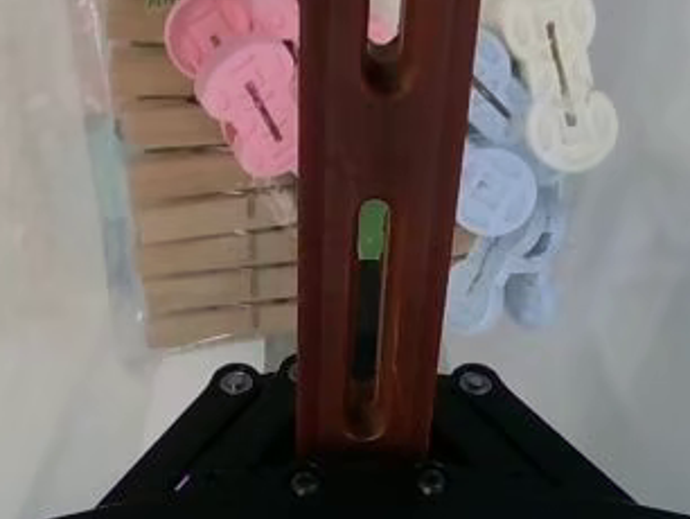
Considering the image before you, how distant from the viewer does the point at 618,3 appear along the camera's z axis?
31.9 centimetres

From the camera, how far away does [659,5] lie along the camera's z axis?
32.1 centimetres

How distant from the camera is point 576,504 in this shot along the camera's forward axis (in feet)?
0.41

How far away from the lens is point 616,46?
328mm

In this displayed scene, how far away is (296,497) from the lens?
0.12 m
